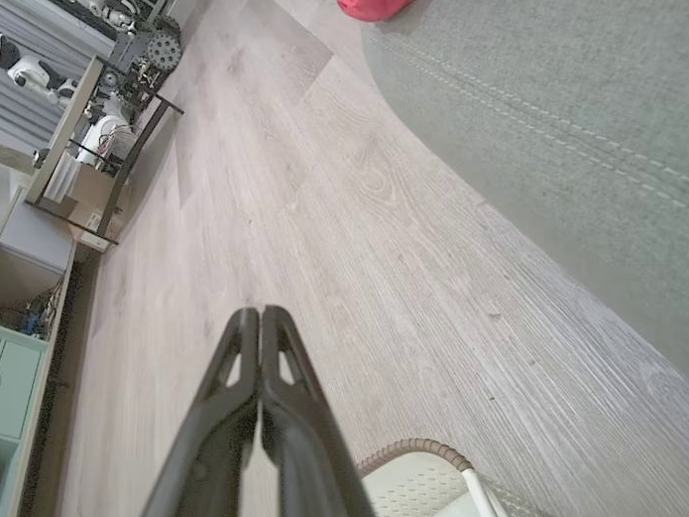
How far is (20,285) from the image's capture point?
209.7 centimetres

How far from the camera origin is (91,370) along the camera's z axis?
1807mm

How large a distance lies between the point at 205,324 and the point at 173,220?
677 millimetres

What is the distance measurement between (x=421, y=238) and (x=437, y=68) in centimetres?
46.8

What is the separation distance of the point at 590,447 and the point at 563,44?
40.5 cm

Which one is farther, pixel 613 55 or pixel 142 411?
pixel 142 411

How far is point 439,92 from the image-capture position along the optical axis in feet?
1.068

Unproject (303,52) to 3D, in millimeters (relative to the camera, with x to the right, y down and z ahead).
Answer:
(-119, -606, 1442)

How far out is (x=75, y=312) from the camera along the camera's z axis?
237.9 centimetres

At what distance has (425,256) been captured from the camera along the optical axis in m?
0.757

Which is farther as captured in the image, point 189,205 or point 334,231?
point 189,205

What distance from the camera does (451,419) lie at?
623mm

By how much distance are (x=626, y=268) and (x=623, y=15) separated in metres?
0.104

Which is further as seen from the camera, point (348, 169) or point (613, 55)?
point (348, 169)

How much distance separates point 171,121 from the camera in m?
2.449

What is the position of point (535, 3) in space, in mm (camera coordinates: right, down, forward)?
(93, -125, 258)

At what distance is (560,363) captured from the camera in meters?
0.562

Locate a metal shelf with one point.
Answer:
[119, 114]
